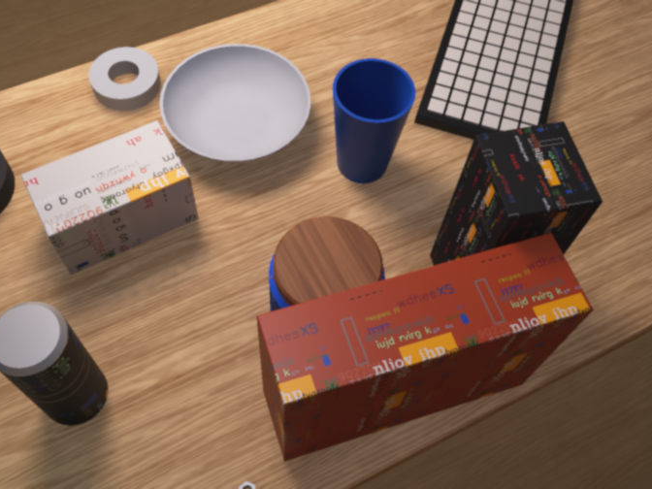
The spot at pixel 269,258 and the box at 517,193: which is further from the camera?
spot at pixel 269,258
Tell me how far into the scene the spot at pixel 96,69 sits, measured from the camera. (Unit: millimeters) Number only.
729
Please tell me whether the spot at pixel 16,166 or the can at 48,362 is farther from the camera.
spot at pixel 16,166
